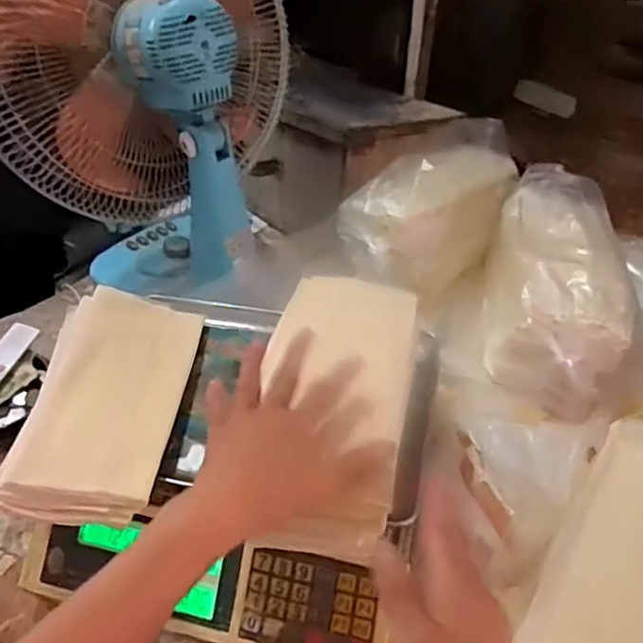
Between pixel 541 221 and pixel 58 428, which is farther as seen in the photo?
pixel 541 221

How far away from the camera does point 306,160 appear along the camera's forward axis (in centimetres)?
96.4

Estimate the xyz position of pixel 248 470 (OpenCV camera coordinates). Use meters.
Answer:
(-0.045, 0.091, 0.390)

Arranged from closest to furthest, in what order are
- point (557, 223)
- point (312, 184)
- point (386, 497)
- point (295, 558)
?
1. point (386, 497)
2. point (295, 558)
3. point (557, 223)
4. point (312, 184)

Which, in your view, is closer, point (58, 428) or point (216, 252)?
point (58, 428)

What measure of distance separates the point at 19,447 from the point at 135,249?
1.482 ft

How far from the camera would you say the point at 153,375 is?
592mm

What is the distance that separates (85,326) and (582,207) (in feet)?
1.95

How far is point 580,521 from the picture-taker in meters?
0.57

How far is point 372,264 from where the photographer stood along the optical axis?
0.82 m

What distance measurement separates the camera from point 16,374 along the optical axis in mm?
763

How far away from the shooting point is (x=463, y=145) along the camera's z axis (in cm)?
100.4

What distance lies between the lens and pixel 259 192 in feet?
3.54

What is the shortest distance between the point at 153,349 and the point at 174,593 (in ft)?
1.01

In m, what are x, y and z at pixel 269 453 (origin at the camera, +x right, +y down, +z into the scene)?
(-0.033, 0.084, 0.404)

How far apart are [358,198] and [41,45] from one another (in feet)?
1.40

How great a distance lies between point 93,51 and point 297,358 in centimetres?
51.9

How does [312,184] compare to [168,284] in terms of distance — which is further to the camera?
[312,184]

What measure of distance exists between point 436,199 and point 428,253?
79 millimetres

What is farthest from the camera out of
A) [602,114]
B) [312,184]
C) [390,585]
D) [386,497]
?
[602,114]

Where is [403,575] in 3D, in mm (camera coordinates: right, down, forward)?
(45, 139, 352)

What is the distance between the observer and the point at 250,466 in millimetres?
393

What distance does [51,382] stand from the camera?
1.906 feet
